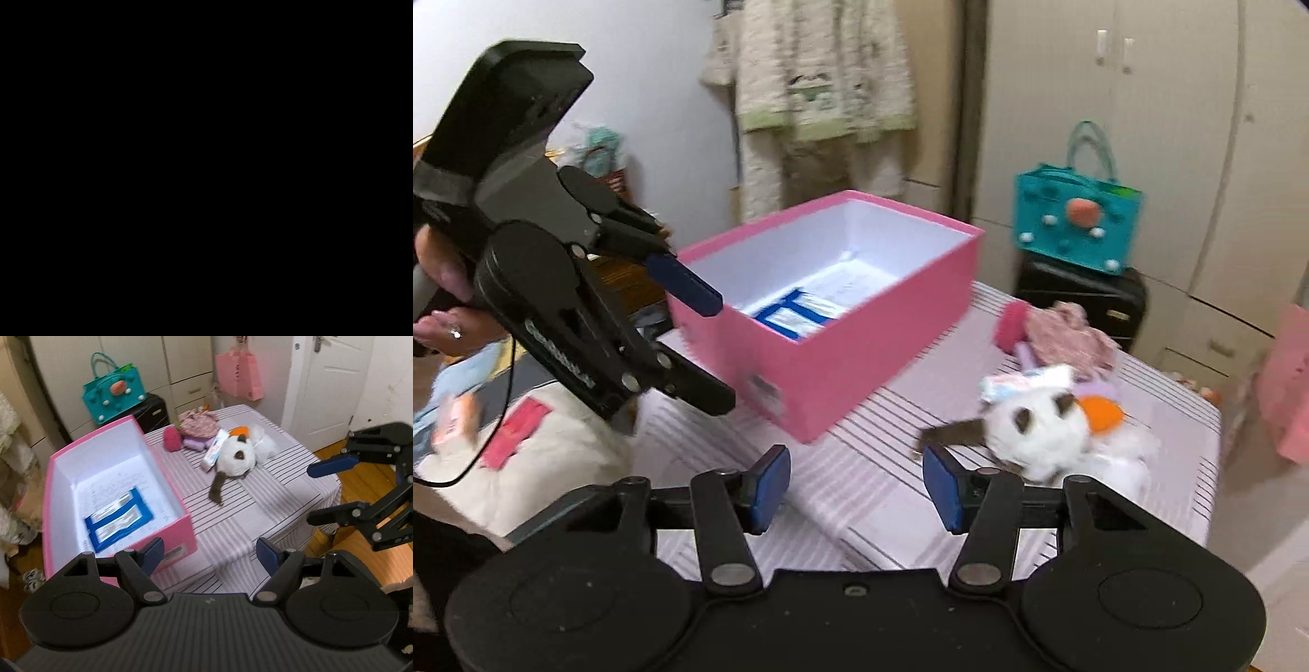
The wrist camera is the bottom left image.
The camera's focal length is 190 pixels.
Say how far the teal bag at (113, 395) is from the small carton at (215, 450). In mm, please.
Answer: I get 715 mm.
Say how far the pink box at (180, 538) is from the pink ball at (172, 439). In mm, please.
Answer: I get 256 mm.
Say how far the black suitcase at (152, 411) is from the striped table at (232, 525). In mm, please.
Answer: I get 835 mm.
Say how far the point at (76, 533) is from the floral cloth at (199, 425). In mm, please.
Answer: I get 335 mm.
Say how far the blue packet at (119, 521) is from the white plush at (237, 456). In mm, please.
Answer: I get 238 mm.
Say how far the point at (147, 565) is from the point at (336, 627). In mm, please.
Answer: I get 110 mm.
